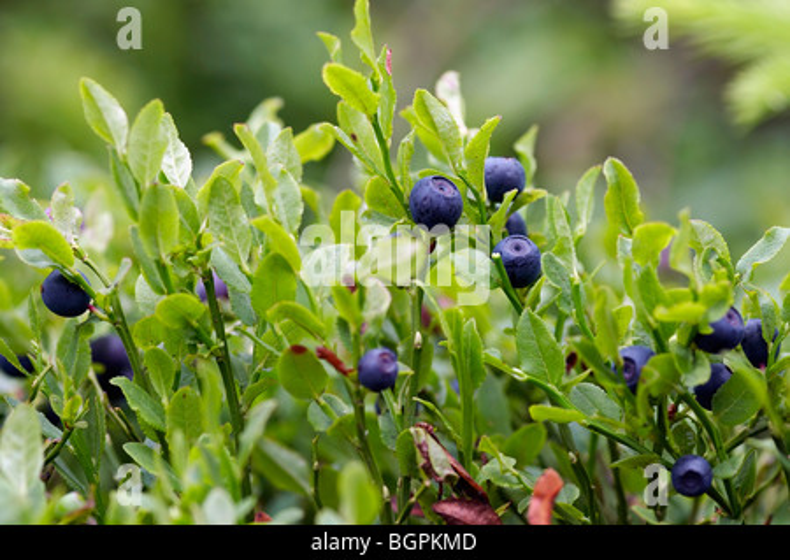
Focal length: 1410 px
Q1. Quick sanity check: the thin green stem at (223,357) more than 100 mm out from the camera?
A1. yes

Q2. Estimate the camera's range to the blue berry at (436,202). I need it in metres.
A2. 0.186 m

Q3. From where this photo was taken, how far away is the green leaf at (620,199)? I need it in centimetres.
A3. 19.8 cm

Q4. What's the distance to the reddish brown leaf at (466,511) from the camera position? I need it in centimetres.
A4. 18.1 cm

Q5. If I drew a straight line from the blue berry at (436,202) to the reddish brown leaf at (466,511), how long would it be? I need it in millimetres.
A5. 40 mm

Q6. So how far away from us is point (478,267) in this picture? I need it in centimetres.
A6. 18.5 cm

